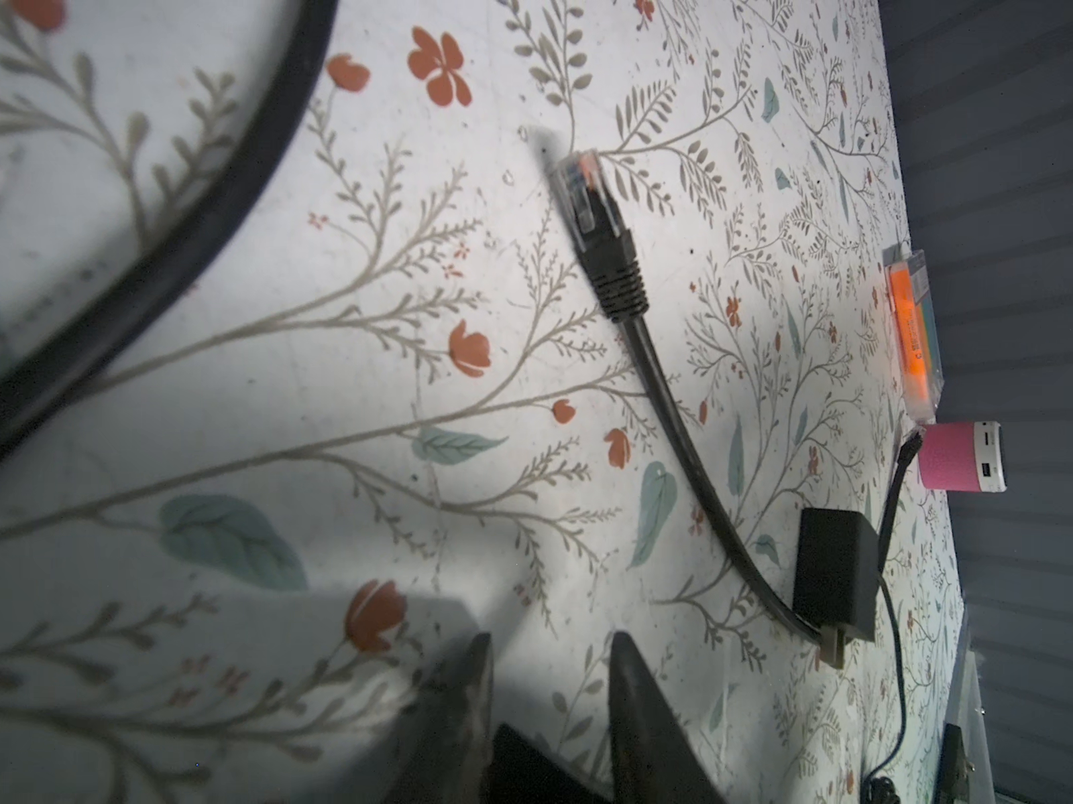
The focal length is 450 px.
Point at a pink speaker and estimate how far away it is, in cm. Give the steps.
Location: (962, 456)
Edge pixels: (960, 423), (962, 490)
Apparent size = √((962 − 960)² + (490 − 423)²) = 67 px
Physical size ≈ 5.9 cm
Distance = focal length × physical size ÷ apparent size = 450 × 5.9 ÷ 67 = 39.6 cm
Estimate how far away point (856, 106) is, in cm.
38.1
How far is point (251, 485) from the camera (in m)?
0.072
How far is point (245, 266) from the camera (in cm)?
7.4
